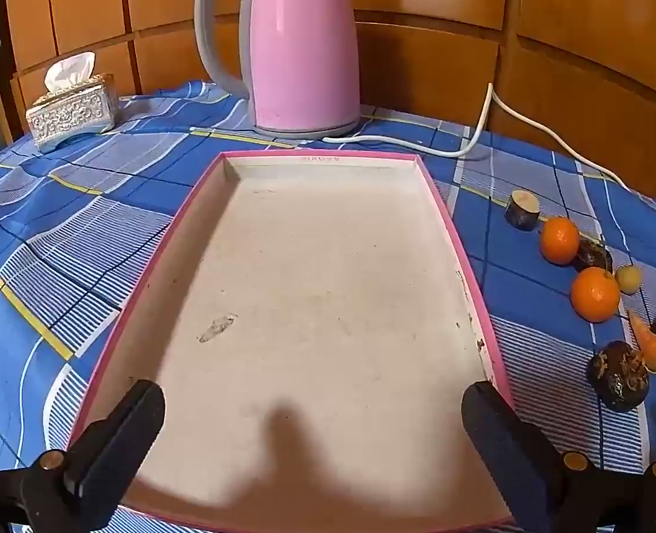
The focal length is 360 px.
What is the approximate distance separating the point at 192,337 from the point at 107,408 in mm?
66

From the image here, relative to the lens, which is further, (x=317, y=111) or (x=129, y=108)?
(x=129, y=108)

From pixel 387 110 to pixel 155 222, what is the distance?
380 millimetres

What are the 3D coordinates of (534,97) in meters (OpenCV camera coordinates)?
(0.312, -0.254, 0.432)

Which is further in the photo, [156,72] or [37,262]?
[156,72]

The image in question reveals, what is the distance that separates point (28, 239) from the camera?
267 mm

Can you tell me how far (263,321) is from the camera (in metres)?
0.20

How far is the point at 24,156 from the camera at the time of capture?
0.49 metres

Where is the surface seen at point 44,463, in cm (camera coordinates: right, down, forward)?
(-6.3, 4.4, 5.3)

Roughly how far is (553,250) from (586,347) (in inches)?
3.42

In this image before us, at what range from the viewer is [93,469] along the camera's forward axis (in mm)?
57

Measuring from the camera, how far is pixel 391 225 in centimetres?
28.0

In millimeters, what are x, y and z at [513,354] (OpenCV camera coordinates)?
(113, 52, 192)

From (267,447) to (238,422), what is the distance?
0.02 meters

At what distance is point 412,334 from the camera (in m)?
0.20

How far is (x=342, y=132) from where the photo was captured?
422 millimetres

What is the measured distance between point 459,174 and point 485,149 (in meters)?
0.11

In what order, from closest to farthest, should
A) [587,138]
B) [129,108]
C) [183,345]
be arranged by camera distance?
[183,345] < [587,138] < [129,108]

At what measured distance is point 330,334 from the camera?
0.20 m

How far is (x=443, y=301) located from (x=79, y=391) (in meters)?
0.23

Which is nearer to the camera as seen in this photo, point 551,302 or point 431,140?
point 551,302

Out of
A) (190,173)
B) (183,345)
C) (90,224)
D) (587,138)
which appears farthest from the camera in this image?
(587,138)

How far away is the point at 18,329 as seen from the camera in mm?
190
